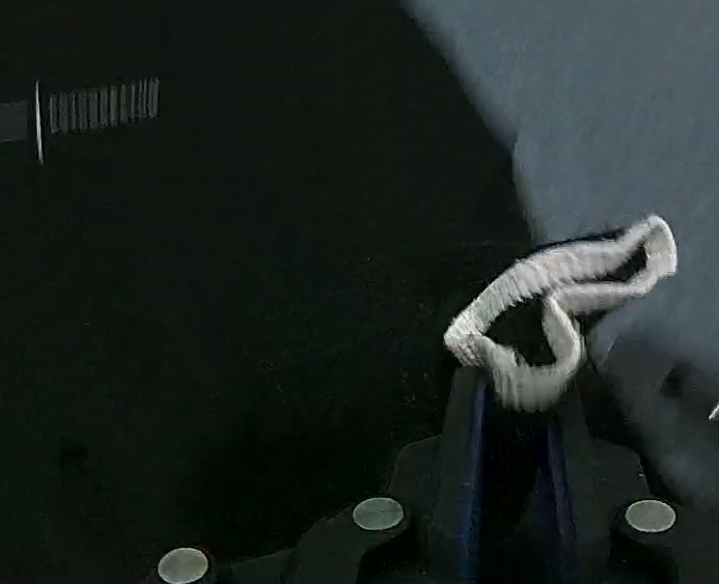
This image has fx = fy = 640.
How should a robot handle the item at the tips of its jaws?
It should hold the soft loop with a gentle but secure grip and move it slowly so that it doesn't slip or snag.
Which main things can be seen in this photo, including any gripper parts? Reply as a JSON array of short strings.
["whitish ribbed fabric loop", "dark gripper with round silvery fasteners", "large black surface", "blue-grey surface", "row of thin pale stripes"]
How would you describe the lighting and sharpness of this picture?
The picture is dim, with large areas in deep shadow, and it looks rather soft and blurry.
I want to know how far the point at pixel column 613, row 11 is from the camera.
Maybe 42 cm.
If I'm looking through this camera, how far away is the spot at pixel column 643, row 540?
7 cm, roughly.
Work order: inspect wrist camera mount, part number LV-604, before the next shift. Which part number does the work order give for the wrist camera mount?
The work order gives the part number as LV-604.
